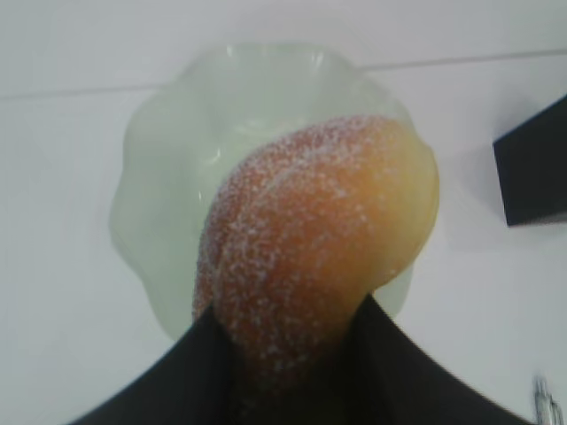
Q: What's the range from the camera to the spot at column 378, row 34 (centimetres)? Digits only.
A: 38.4
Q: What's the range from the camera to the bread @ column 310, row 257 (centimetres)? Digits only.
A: 8.6
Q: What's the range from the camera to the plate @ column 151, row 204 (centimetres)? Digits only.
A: 30.4
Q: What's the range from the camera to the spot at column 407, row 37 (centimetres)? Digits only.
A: 38.5
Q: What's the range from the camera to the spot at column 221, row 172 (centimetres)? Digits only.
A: 34.4
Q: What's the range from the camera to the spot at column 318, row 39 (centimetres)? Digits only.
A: 37.9
